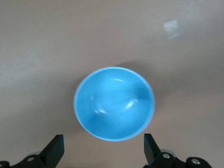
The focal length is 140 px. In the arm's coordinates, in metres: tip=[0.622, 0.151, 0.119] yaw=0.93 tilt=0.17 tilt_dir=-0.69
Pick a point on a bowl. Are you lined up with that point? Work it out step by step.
Bowl: at (114, 102)
Where the gripper would land: (108, 102)
Error right in the image ≈ 0.013 m
Error up in the image ≈ -0.002 m
Image right, in the arm's axes = (cos(yaw), sin(yaw)) = (cos(0.93), sin(0.93)) = (0.598, 0.802)
Image up, in the arm's axes = (-sin(yaw), cos(yaw)) = (-0.802, 0.598)
Move = error right * image right + error up * image up = 0.013 * (0.598, 0.802) + (-0.002) * (-0.802, 0.598) = (0.009, 0.009) m
Goal = tip + move = (0.622, 0.151) + (0.009, 0.009) = (0.631, 0.160) m
Distance to move = sqrt(0.009^2 + 0.009^2) = 0.013 m
Lined up (within 0.02 m)? 0.013 < 0.02, so yes
